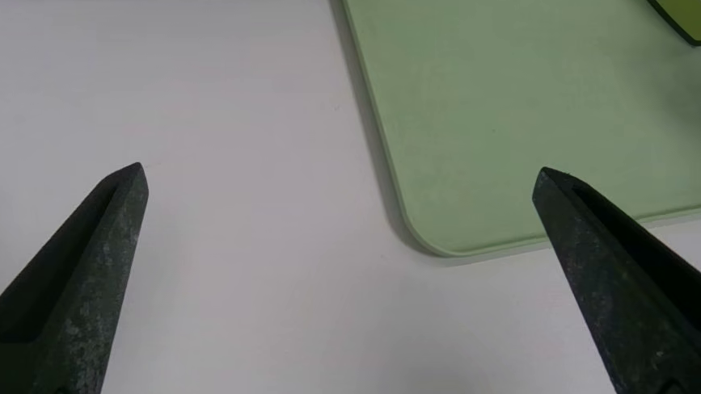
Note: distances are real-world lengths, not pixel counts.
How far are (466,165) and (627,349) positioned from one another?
27.4cm

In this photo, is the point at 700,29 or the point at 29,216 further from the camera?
the point at 700,29

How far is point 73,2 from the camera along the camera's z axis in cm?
33.7

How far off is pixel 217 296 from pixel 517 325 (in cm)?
18.6

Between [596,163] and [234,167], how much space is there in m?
0.260

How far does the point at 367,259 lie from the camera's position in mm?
326

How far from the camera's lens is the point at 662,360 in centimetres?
8.8

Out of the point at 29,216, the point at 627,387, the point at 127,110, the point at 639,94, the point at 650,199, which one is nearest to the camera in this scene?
the point at 627,387

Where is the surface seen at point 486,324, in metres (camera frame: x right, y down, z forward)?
(0.083, 0.079, 0.331)

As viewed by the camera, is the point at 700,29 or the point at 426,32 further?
the point at 700,29

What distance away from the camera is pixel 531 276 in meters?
0.351

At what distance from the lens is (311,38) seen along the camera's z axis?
0.373 meters

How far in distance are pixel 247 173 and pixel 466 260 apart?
0.151m

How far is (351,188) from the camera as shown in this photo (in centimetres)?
34.0

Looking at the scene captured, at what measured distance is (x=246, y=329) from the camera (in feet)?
0.962

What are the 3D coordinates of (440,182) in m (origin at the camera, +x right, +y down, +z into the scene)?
(0.059, -0.009, 0.355)

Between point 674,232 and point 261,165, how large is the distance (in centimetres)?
29.8

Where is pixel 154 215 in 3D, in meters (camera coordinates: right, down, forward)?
(-0.118, 0.011, 0.302)

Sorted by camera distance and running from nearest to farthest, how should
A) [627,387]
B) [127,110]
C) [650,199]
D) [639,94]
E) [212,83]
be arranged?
[627,387]
[127,110]
[212,83]
[650,199]
[639,94]

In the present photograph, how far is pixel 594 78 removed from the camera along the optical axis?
1.385 feet

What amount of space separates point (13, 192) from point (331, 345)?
206 millimetres

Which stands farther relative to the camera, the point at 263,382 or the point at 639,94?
the point at 639,94

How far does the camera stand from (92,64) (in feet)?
1.064
